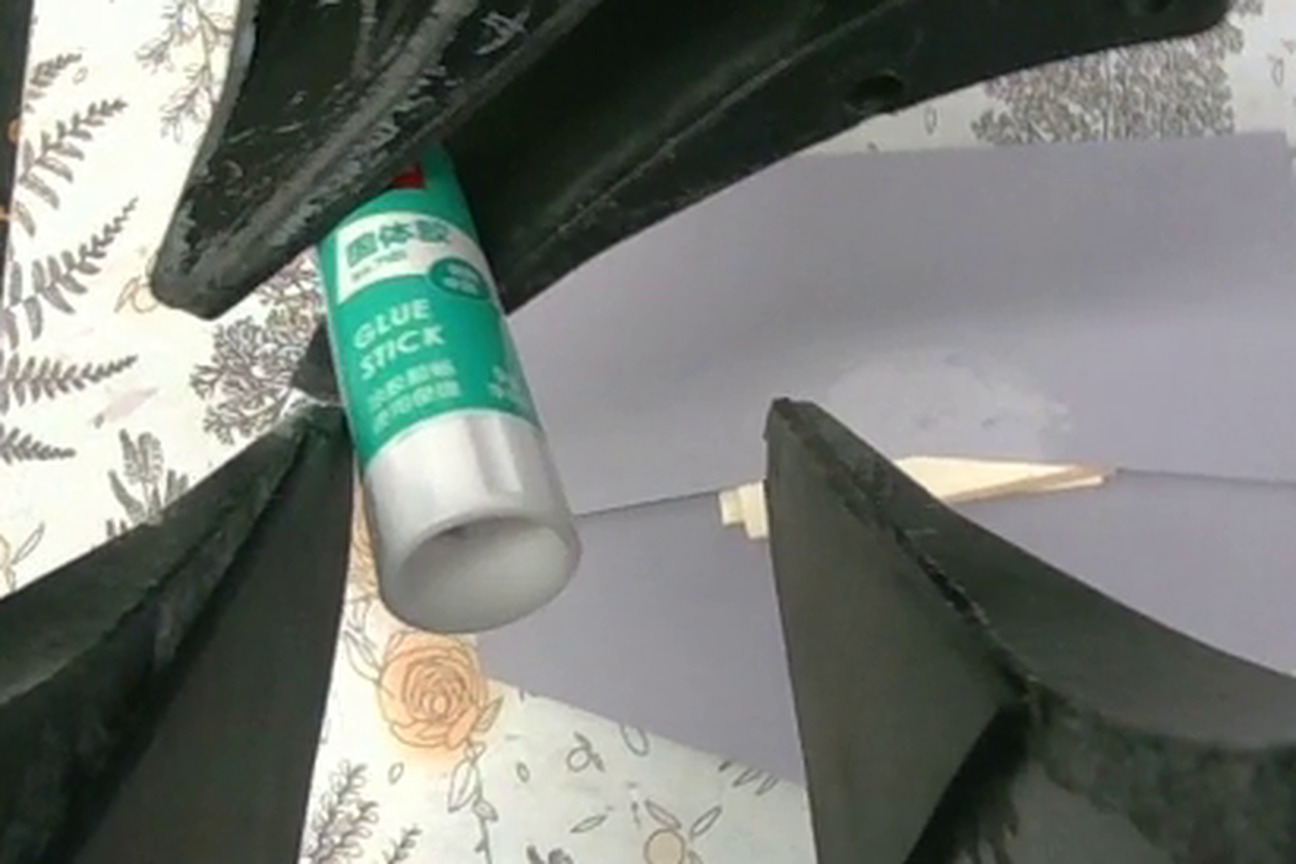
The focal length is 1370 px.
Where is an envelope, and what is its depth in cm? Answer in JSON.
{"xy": [1035, 307], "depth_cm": 34.9}
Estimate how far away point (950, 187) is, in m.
0.359
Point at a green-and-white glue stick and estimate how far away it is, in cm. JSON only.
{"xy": [468, 518], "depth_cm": 12.5}
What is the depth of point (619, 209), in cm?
16.9
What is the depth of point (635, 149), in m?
0.166
